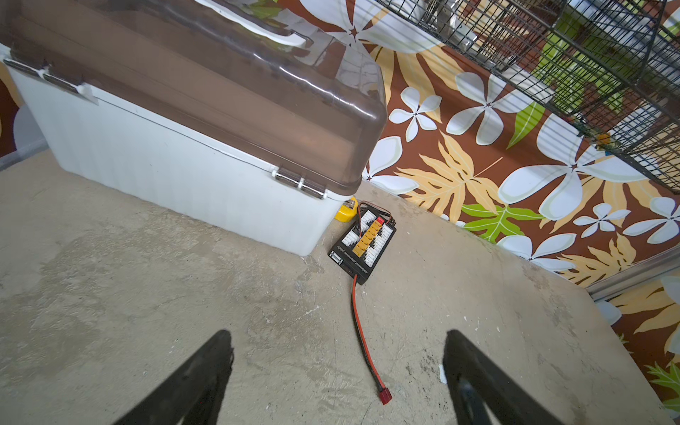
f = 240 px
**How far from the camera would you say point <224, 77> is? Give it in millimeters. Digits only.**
189

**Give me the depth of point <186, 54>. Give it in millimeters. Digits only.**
182

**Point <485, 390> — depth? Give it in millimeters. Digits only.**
70

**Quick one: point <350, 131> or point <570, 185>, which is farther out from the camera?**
point <570, 185>

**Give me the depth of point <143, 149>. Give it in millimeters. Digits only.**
235

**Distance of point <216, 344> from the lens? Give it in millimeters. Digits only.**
84

